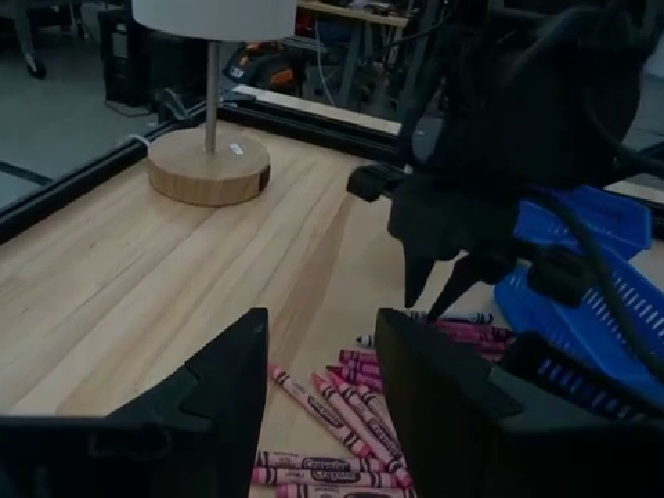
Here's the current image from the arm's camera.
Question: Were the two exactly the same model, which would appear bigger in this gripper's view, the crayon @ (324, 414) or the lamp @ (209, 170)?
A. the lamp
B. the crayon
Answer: B. the crayon

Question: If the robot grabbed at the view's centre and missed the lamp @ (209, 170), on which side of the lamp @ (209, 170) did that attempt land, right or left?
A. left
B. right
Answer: B. right

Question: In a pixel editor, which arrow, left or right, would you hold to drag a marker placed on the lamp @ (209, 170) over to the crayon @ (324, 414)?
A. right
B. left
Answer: A. right

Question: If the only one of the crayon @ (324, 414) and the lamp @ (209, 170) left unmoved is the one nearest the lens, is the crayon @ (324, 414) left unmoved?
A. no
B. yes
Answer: B. yes

